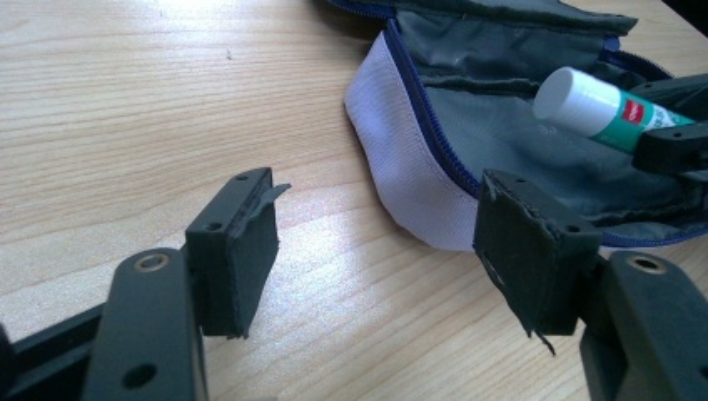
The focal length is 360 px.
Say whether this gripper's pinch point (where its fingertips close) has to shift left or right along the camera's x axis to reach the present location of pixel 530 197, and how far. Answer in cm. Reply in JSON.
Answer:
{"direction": "right", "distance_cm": 3.7}

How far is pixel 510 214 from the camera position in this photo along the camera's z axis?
8.7cm

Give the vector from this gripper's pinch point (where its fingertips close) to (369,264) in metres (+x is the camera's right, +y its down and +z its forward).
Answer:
(0.001, 0.029, 0.031)

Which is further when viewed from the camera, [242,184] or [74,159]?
[74,159]

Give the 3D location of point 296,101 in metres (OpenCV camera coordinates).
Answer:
(-0.027, -0.047, 0.171)

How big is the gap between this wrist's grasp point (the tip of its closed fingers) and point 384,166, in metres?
0.039

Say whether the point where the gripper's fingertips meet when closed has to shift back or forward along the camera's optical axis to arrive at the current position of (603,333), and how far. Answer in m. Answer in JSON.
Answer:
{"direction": "back", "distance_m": 0.040}

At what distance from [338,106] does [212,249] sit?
0.122 m

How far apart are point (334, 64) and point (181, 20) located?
0.077 meters

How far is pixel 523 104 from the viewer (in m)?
0.228

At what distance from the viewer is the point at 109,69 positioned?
0.480ft

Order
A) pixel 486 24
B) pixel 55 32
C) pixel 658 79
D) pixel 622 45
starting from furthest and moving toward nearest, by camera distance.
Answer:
pixel 622 45
pixel 658 79
pixel 486 24
pixel 55 32

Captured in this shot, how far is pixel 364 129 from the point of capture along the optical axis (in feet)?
0.525

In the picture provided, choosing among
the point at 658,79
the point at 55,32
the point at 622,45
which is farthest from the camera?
the point at 622,45

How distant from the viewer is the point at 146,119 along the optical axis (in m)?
0.140

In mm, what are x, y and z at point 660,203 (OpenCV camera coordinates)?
(171, 1, 201)

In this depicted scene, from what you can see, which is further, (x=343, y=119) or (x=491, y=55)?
(x=491, y=55)

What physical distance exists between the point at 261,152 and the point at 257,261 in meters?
0.073

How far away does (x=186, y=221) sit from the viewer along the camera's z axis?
12.4cm

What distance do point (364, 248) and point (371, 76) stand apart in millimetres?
76

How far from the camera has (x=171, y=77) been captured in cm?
15.4

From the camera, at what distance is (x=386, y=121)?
0.483 feet

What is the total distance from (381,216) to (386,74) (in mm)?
59

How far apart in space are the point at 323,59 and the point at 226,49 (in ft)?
0.161

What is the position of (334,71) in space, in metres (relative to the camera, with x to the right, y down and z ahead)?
(-0.010, -0.068, 0.191)

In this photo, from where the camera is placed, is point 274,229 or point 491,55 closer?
point 274,229

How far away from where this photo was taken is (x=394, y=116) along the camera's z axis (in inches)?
5.62
